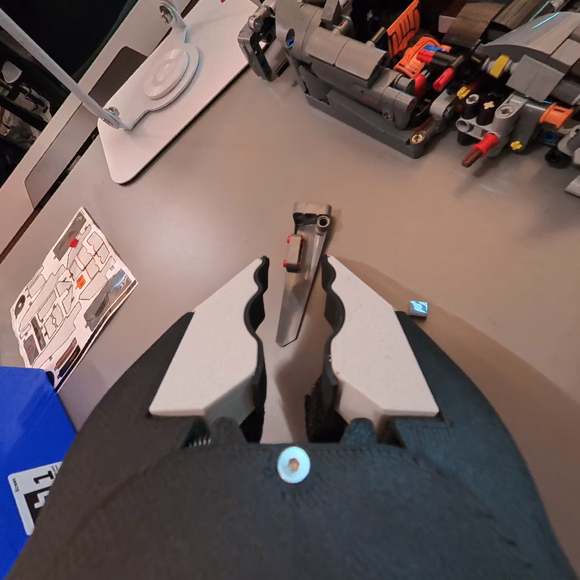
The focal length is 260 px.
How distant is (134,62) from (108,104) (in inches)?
2.89

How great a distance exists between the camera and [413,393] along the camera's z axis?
66 millimetres

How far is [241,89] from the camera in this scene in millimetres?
234

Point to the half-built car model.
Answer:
(421, 71)

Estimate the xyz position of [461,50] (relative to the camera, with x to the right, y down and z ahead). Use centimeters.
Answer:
(7.9, -11.1, 11.6)

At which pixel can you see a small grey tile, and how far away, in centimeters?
(418, 309), 12.4 centimeters

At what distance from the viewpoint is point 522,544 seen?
0.043 m

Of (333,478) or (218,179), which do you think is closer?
(333,478)

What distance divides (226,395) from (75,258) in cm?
30.5

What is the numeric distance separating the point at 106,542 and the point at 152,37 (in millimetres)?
508

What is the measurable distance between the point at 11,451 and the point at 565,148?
1.110 feet

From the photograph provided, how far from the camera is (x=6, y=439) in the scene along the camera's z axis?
0.173 m

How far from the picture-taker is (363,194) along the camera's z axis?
0.157 metres

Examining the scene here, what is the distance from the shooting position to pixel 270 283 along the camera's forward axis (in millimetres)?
170

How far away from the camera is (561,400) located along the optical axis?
99 mm

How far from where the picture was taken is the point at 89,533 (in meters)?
0.043

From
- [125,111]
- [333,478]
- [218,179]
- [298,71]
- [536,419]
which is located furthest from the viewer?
[125,111]

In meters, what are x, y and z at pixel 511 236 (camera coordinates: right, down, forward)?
(0.105, -0.025, 0.119)

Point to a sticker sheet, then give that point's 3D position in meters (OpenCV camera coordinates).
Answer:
(71,297), at (-0.217, 0.007, 0.264)

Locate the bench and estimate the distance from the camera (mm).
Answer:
[421, 244], 135 mm

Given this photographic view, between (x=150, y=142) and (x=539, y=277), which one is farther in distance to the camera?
(x=150, y=142)

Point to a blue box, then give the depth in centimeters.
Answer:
(18,427), 18.4 centimeters
